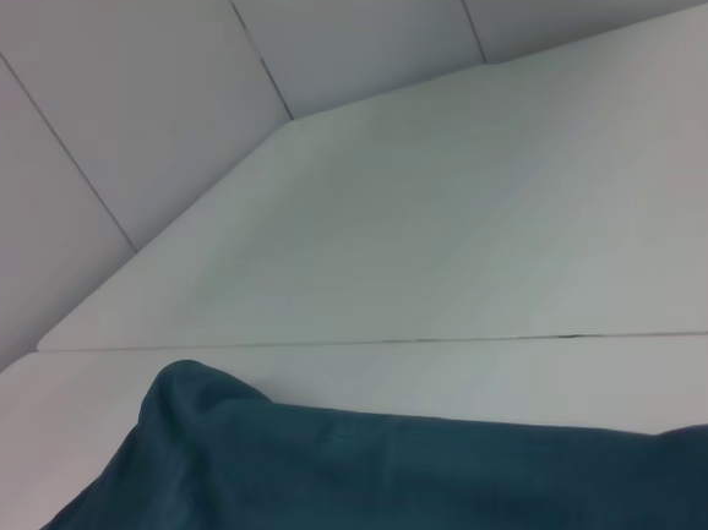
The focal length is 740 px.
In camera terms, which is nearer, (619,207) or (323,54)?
(619,207)

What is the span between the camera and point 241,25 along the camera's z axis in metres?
1.211

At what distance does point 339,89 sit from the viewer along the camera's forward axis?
3.874 ft

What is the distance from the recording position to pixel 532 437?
0.362 m

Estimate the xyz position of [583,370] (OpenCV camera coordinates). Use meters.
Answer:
(0.131, 0.060, 0.424)

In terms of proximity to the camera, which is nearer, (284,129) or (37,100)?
(37,100)

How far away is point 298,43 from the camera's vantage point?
3.841 ft

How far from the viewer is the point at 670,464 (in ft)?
1.028

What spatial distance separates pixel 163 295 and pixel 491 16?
0.547 m

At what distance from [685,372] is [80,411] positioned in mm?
529

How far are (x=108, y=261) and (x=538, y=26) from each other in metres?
0.652

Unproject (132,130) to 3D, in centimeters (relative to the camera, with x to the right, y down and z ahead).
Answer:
(-31.6, -19.3, 107.1)

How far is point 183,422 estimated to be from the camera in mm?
514

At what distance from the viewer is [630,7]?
86.6cm

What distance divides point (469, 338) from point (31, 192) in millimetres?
685

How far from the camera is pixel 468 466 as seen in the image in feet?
1.201

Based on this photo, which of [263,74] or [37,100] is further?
[263,74]
